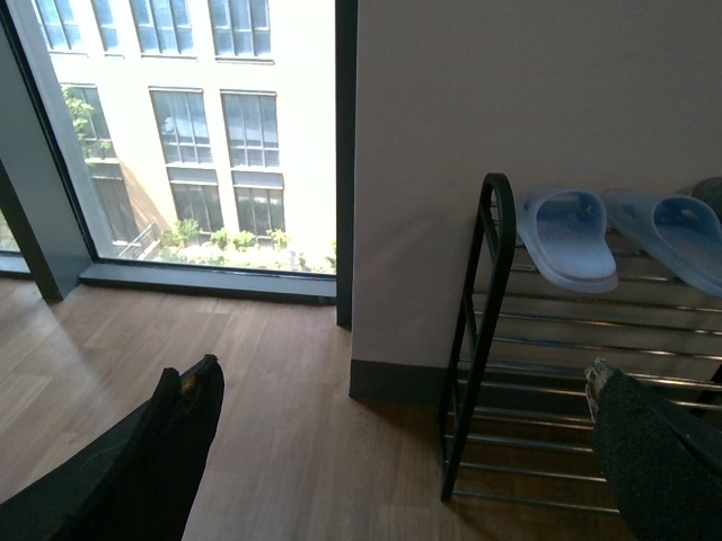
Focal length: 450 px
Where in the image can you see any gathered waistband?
I can't find the gathered waistband in this picture.
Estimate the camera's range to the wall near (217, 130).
1.048 metres
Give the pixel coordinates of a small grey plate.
I can't answer that: there isn't a small grey plate in the photo.
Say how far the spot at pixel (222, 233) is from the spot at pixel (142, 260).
0.280 metres
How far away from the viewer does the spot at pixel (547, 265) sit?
0.476 metres
